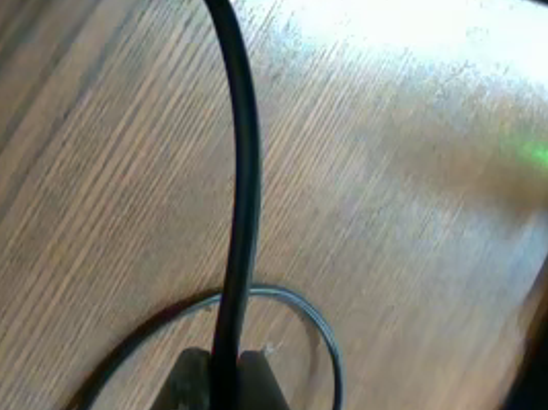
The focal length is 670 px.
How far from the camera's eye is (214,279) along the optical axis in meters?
0.197

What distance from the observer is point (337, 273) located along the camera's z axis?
0.772ft

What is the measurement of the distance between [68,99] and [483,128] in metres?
0.180

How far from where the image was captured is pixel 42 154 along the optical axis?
147 millimetres

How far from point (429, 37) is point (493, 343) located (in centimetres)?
17.8

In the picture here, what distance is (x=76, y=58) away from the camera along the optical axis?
14.5cm

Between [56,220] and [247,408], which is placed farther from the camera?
[56,220]

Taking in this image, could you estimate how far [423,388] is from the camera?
0.306 meters

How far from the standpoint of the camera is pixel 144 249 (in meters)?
0.175

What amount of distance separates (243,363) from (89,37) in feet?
0.293

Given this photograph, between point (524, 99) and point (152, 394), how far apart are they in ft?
0.638

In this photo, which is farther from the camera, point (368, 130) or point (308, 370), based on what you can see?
point (308, 370)

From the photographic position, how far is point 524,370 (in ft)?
1.242

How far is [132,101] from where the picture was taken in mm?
158

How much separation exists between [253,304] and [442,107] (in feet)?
0.334

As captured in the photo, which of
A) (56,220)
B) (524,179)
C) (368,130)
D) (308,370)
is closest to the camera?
(56,220)

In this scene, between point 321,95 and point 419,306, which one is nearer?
point 321,95

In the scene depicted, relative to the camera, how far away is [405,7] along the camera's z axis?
0.703 feet

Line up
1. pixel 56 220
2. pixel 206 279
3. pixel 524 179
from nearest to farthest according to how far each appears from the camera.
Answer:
pixel 56 220
pixel 206 279
pixel 524 179

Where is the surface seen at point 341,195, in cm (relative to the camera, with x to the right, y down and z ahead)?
(2.2, -0.3, 22.3)

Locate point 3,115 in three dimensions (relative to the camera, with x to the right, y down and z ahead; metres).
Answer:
(-0.058, -0.019, 0.138)

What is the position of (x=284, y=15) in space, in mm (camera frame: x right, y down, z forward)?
(3, -52, 181)

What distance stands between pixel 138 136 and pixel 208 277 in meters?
0.052
